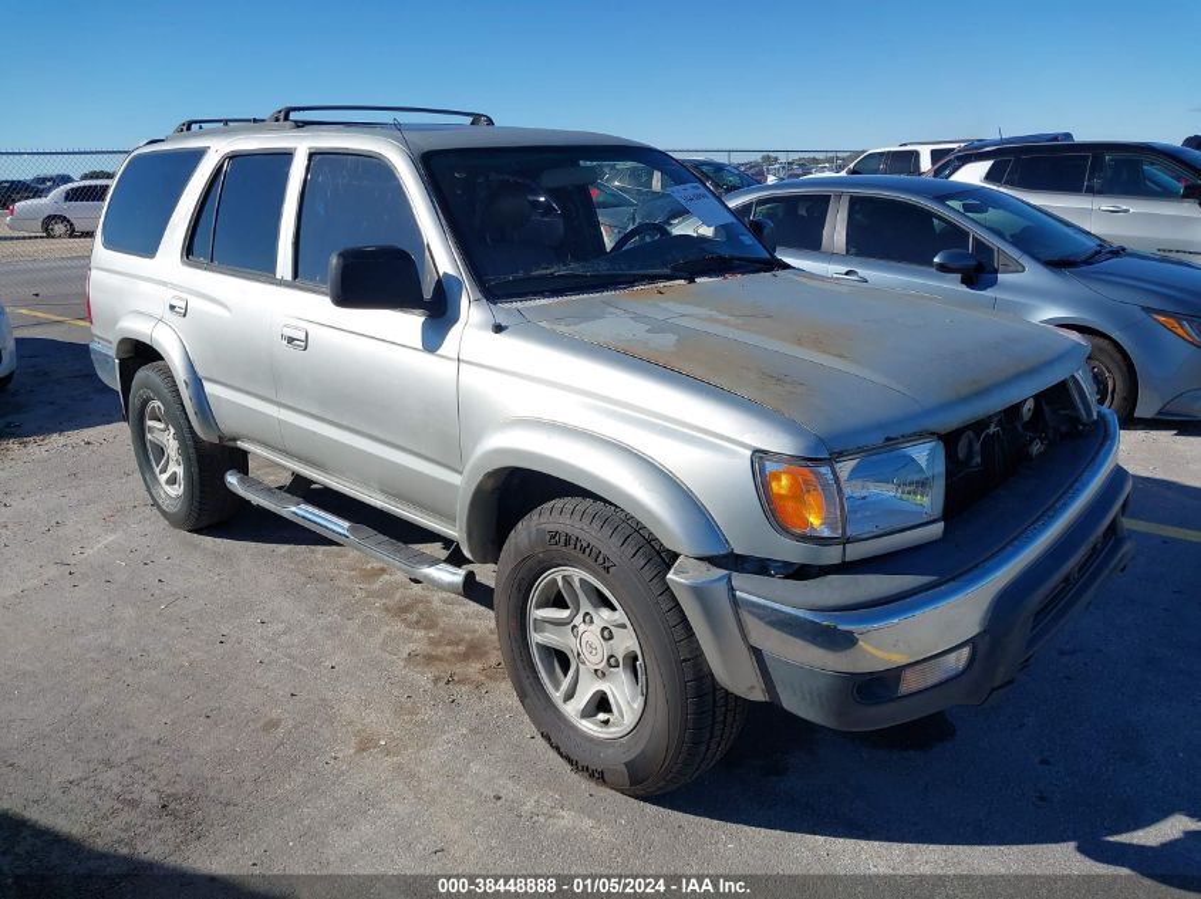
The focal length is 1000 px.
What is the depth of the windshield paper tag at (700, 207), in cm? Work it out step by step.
Opposite edges: (672, 221), (732, 221)
Physical size ≈ 26.1 cm
Size in pixels = 732 − 672 = 60 px
Depth = focal length × physical size / size in pixels = 1000 × 26.1 / 60 = 435.0 cm
